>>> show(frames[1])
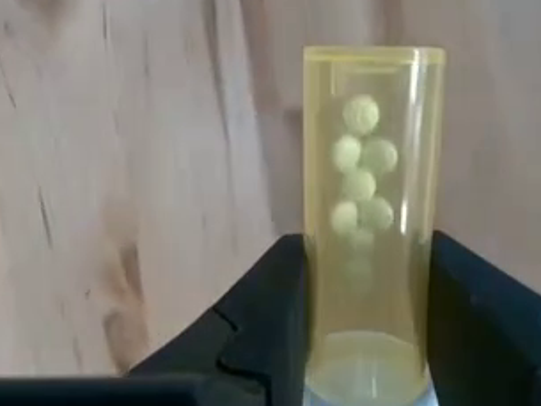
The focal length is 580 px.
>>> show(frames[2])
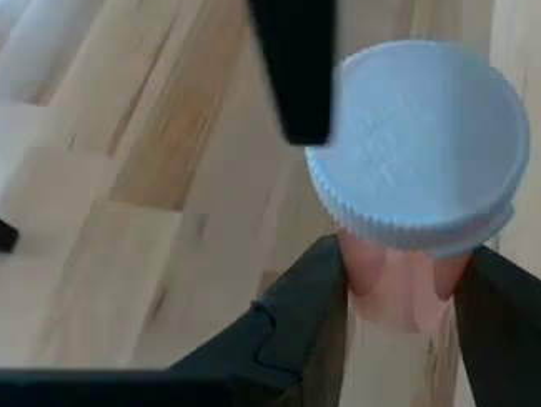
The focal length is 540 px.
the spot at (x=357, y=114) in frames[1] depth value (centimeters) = 9.6
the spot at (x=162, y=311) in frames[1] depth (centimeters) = 18.9
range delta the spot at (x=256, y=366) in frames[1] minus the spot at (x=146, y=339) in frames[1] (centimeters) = -12.6
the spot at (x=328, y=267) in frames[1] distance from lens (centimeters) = 9.6
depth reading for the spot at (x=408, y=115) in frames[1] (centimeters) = 9.5
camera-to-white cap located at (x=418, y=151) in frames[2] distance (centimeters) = 6.3
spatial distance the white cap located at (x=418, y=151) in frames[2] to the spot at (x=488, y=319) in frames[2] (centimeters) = 3.4
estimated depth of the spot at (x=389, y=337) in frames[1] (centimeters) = 9.5
